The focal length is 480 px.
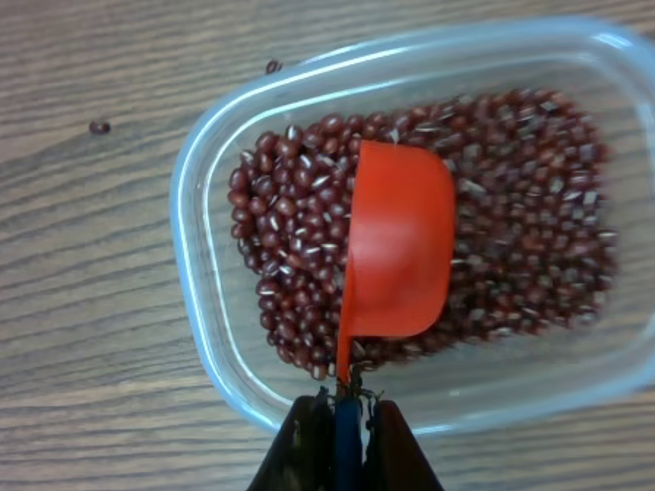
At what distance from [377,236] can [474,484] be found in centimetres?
15.1

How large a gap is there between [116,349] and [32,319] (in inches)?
1.67

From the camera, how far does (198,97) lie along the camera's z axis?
0.718ft

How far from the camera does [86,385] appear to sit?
0.758ft

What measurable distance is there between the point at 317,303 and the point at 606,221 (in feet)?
0.358

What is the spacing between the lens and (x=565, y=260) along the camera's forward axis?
0.168 metres

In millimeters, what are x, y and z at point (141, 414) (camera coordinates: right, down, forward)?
(-88, 80, 229)

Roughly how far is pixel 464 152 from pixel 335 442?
12.5 cm

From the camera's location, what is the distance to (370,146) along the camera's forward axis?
147 mm

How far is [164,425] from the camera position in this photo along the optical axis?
0.228 meters

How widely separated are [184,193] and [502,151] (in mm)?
110

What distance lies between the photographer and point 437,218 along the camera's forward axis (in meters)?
0.135

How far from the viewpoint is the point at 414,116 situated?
173mm

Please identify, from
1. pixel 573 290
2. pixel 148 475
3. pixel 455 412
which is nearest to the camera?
pixel 573 290

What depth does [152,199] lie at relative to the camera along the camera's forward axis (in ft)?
0.732

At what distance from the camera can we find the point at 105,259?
0.745 feet

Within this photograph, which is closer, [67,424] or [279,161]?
[279,161]

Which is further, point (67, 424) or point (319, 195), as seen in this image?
point (67, 424)

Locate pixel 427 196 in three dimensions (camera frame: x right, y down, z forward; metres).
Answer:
(0.029, -0.014, 0.136)

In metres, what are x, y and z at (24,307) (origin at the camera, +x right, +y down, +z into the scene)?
(-0.142, 0.029, 0.232)

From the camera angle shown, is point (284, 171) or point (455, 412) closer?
point (284, 171)

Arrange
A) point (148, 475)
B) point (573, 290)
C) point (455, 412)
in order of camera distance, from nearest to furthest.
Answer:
point (573, 290) → point (455, 412) → point (148, 475)

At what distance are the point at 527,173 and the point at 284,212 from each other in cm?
8.9
